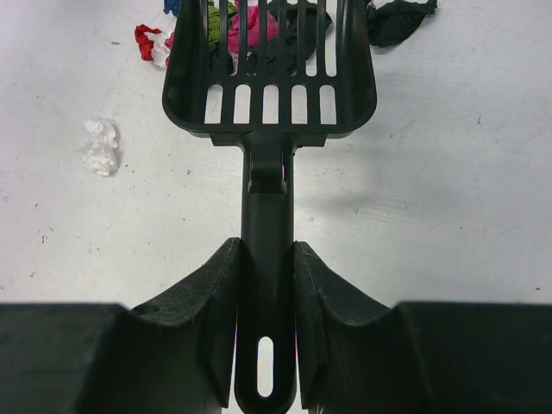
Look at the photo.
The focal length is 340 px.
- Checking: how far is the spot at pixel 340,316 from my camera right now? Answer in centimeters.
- 6.7 centimeters or so.
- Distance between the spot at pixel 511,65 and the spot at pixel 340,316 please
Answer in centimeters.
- ~28.5 centimeters
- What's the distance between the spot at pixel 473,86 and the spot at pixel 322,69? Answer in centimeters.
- Roughly 17.1 centimeters.
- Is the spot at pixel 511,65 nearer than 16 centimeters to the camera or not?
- no
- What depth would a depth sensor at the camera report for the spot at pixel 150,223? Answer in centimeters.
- Approximately 34.3 centimeters.
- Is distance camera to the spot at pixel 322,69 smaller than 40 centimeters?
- yes
